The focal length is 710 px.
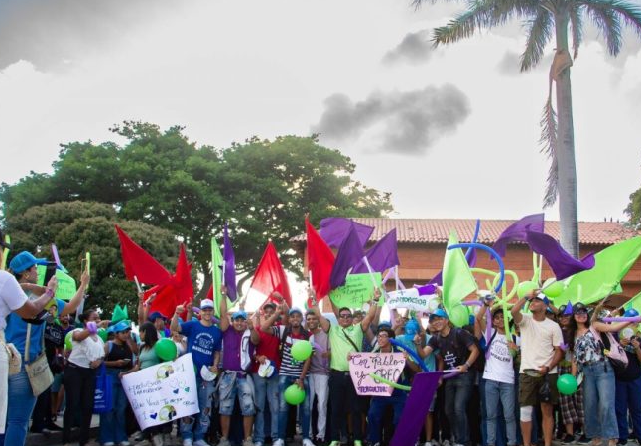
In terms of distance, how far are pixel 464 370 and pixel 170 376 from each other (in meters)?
4.12

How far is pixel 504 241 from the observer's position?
11860mm

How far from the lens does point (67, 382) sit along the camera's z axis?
1010 cm

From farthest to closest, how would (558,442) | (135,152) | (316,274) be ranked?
(135,152), (316,274), (558,442)

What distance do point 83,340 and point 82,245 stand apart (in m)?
19.8

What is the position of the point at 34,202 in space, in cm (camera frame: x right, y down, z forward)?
(-1457, -106, 3641)

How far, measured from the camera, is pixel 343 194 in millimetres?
41366

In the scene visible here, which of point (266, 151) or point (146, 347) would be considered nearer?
point (146, 347)

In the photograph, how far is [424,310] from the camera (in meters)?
10.8

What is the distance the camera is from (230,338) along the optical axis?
34.0ft

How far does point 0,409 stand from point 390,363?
5971mm

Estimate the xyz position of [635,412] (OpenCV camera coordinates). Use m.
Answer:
(4.21, 2.53, 9.45)

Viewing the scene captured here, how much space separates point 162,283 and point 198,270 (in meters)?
26.4

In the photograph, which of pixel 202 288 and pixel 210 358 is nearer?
pixel 210 358

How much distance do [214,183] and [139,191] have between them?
403 centimetres

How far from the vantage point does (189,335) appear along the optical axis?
34.0 feet

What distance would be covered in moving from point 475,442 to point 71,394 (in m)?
5.83

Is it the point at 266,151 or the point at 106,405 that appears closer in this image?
the point at 106,405

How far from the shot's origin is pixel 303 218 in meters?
39.5

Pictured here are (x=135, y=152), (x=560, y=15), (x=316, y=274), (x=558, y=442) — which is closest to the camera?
(x=558, y=442)

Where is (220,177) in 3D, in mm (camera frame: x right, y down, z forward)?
(-5460, -2498, 39048)

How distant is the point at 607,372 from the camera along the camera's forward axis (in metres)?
8.90

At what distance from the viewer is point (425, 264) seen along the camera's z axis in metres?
37.9
